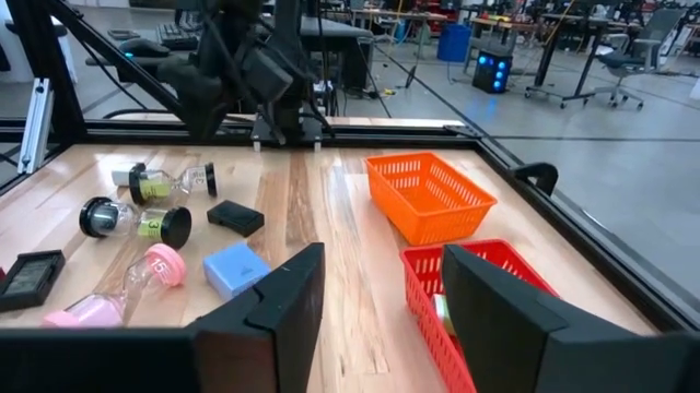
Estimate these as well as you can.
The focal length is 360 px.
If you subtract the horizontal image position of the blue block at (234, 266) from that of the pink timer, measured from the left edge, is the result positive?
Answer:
no
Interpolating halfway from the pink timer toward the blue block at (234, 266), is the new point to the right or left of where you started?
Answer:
right
